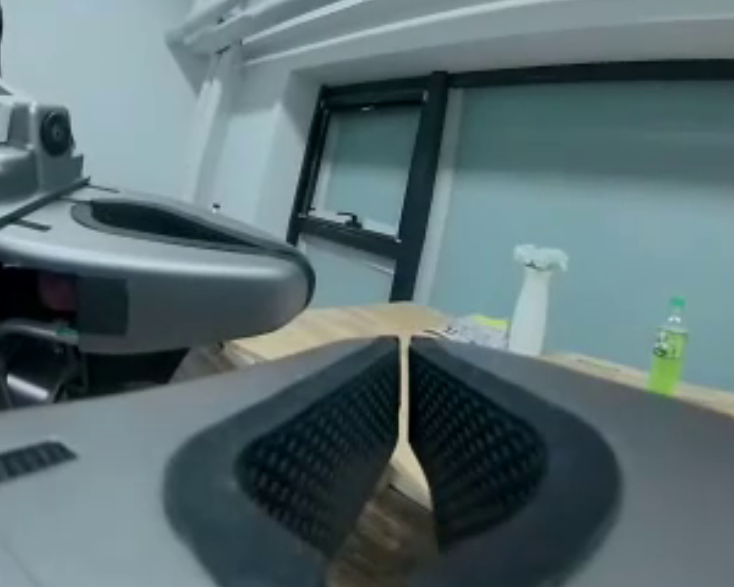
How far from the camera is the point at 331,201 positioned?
2170 mm

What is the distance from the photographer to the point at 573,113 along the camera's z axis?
1.211m

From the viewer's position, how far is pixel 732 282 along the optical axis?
93.1cm

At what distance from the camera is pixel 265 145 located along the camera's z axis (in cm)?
203.7

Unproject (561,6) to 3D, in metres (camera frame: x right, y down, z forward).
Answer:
(0.669, -0.940, 0.876)

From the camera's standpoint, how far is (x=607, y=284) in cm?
122.6

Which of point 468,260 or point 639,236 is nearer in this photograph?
point 639,236

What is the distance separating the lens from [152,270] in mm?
95

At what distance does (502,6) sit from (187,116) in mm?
2329

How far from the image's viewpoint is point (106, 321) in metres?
0.095

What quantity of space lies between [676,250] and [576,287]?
395 millimetres

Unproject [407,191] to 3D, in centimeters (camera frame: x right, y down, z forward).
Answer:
(18.7, -47.0, 168.2)

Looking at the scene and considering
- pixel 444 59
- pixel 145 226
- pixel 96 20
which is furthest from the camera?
pixel 96 20

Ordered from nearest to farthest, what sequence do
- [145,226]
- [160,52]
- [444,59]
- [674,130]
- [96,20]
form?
1. [145,226]
2. [674,130]
3. [444,59]
4. [96,20]
5. [160,52]

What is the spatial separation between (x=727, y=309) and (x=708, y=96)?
77.2 cm

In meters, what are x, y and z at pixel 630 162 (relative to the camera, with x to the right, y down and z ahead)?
(0.981, -0.424, 1.102)

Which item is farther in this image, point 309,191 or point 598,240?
point 309,191

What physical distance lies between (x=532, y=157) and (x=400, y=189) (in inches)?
27.53

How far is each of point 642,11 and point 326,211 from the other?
1.857 metres

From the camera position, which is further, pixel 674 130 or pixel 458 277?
pixel 458 277

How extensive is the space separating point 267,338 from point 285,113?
165.1 cm

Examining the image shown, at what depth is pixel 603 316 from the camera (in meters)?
1.253

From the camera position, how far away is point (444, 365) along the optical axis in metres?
0.104
